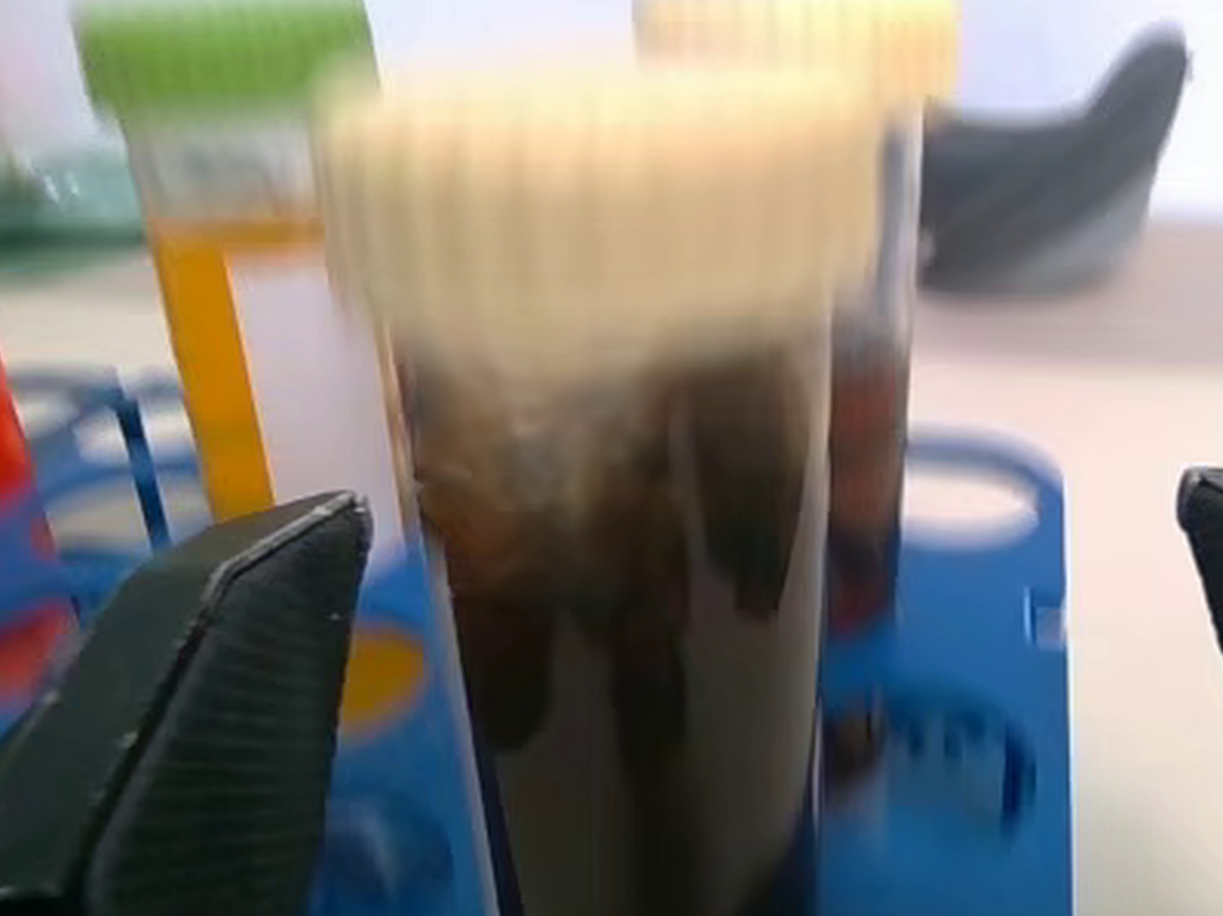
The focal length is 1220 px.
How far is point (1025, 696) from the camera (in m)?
0.135
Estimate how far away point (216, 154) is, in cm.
14.6
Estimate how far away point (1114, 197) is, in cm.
43.2
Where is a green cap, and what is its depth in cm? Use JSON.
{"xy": [160, 50], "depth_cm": 14.0}
